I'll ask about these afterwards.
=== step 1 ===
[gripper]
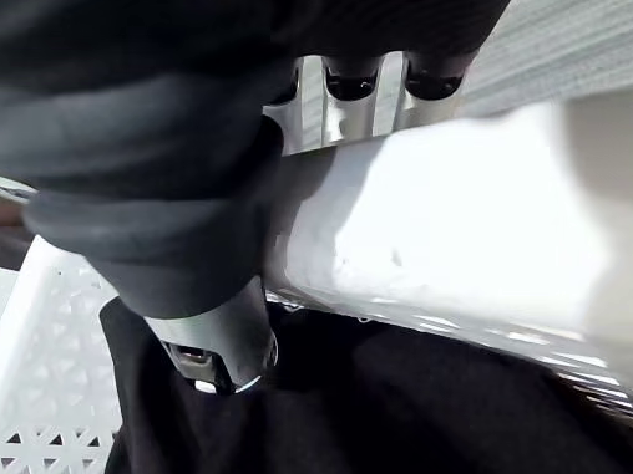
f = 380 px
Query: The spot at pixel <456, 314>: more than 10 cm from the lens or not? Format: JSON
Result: {"result": false}
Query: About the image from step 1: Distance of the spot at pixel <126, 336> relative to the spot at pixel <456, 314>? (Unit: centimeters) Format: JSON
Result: {"result_cm": 9.4}
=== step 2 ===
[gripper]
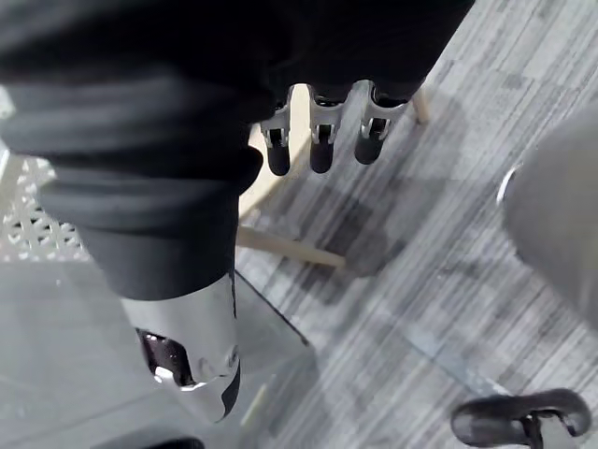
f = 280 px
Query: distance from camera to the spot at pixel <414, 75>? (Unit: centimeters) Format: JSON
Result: {"result_cm": 7.7}
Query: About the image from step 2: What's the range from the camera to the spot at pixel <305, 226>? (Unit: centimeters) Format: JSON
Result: {"result_cm": 70.9}
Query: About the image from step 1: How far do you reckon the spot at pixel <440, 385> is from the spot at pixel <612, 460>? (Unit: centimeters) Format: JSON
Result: {"result_cm": 3.3}
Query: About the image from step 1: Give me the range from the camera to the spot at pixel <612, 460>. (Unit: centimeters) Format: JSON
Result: {"result_cm": 7.1}
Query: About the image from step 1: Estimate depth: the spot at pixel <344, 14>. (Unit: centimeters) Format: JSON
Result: {"result_cm": 6.0}
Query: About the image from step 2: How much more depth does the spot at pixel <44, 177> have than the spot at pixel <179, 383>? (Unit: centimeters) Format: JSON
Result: {"result_cm": 27.6}
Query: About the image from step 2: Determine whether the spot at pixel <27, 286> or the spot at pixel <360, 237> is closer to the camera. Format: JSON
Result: {"result": "spot at pixel <27, 286>"}
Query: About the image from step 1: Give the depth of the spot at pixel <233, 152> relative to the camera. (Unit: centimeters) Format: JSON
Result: {"result_cm": 5.6}
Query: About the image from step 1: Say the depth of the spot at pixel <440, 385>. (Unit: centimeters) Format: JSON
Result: {"result_cm": 9.0}
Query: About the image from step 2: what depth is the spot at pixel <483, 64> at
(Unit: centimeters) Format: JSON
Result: {"result_cm": 55.5}
